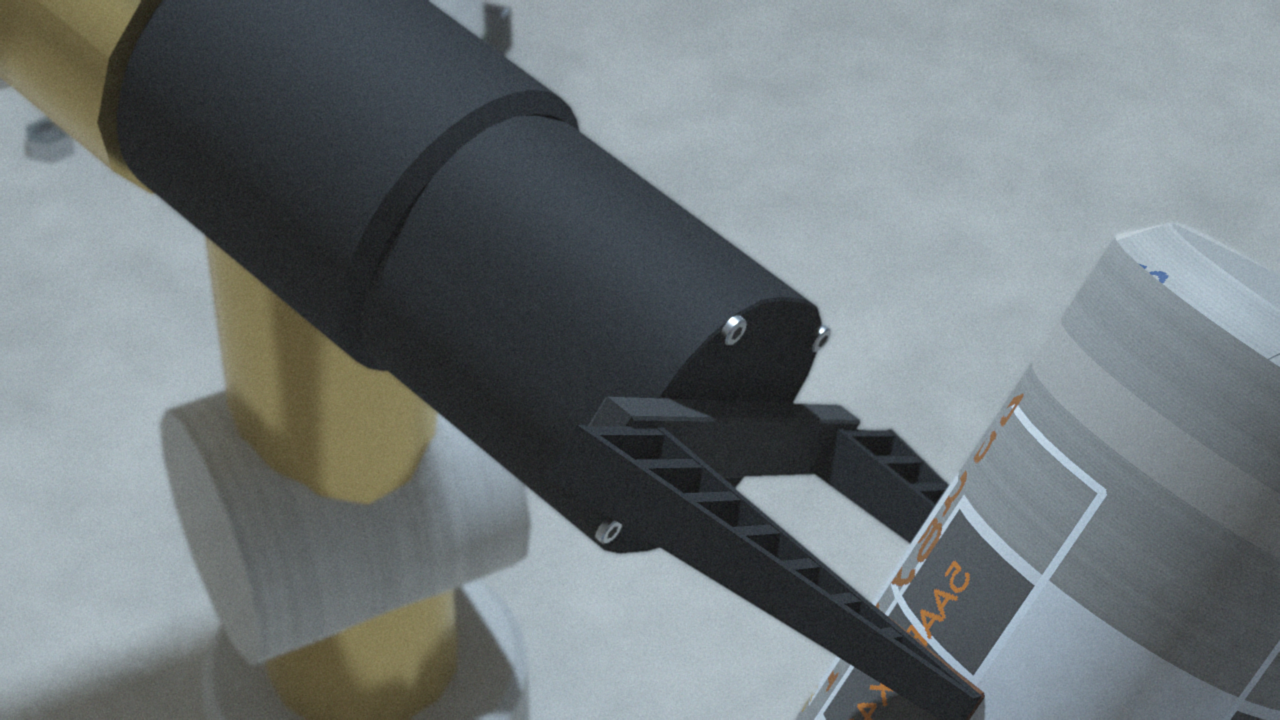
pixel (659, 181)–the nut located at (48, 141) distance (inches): 10.5
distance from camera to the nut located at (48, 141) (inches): 42.3
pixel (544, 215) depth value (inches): 15.9
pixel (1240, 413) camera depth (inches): 13.4
